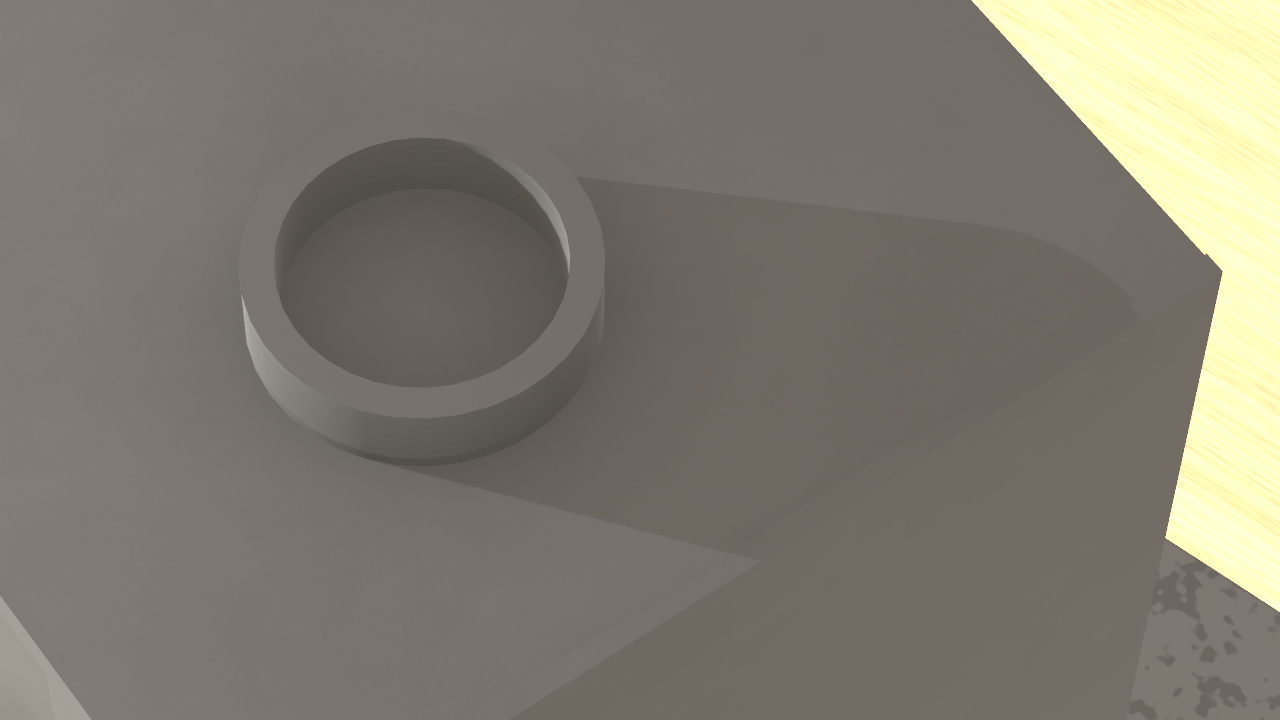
Q: The spot at <1018, 670> — depth?
A: 1.40m
Q: Say whether the spot at <1247, 209> sits closer to the lens than the spot at <109, 635> does. (Y/N)
A: N
Q: Camera-to-spot at <631, 60> range?
A: 1.31m
Q: How much distance lies between the spot at <631, 60> and the spot at <109, 635>, point to point?
A: 0.22m
